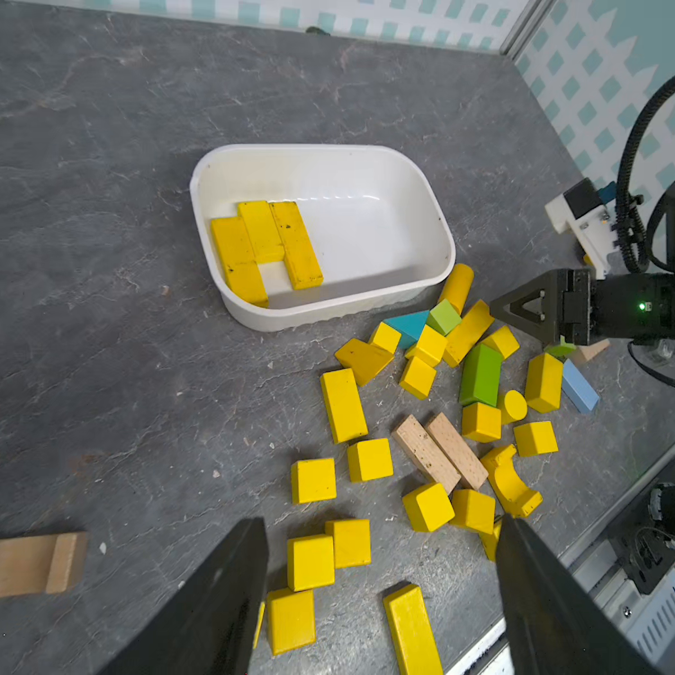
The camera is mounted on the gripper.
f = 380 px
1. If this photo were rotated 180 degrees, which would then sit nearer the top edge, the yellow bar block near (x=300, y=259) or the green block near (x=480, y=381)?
the green block
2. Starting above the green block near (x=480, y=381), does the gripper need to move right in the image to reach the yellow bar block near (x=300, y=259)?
no
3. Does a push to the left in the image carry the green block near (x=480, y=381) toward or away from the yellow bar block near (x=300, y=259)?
toward
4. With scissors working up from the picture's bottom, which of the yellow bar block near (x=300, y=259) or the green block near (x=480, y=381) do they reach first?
the green block
